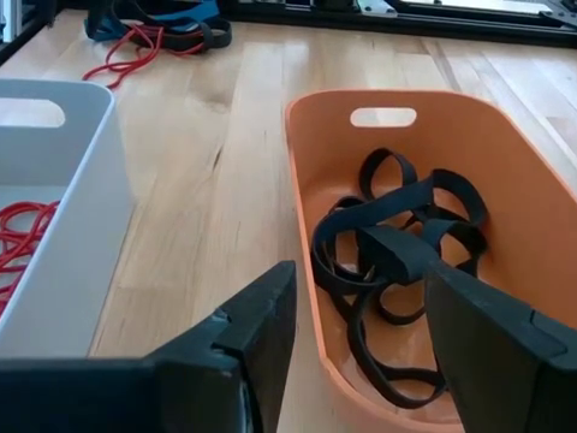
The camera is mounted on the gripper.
Prompt: Work out how far the point at (x=35, y=36) is from the point at (x=107, y=307). Use mm.
Response: 386

Prompt: Less than 100 mm from the camera: is that where the point at (x=529, y=385) is?
Response: Yes

Prompt: How far away from the viewer does the point at (x=35, y=36) sit? Use mm.
Response: 456

Prompt: Camera distance of the point at (x=489, y=267)? Use mm.
Response: 245

Prompt: How far is the point at (x=94, y=310) from me, looking through this camera? Use mm.
Response: 213

Prompt: If I'm looking through this camera, how far away is the point at (x=366, y=206)? Use mm.
Response: 235

